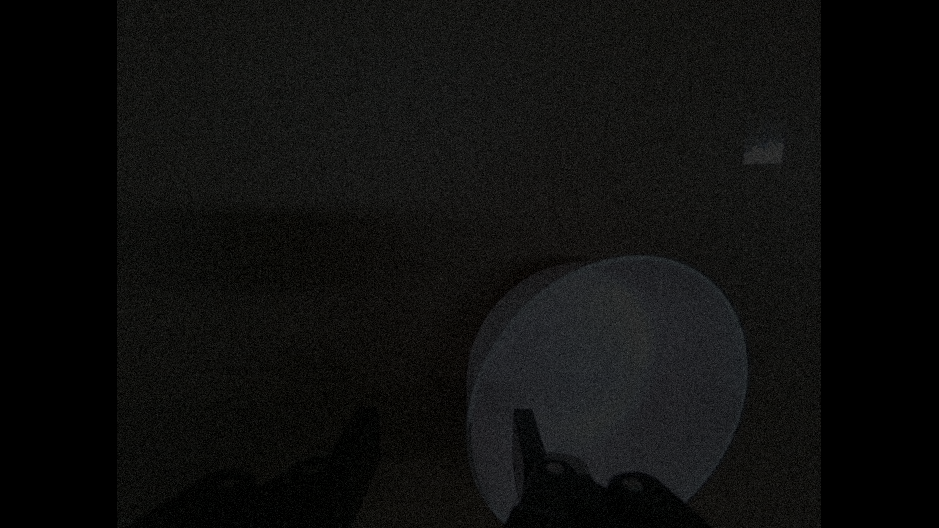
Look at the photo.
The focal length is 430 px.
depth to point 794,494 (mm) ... 259
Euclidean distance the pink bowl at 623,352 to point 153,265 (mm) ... 198
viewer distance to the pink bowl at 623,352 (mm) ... 207
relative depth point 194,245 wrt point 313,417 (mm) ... -25
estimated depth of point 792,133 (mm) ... 202
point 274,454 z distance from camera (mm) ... 174
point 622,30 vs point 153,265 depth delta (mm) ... 24
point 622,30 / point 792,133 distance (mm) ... 104
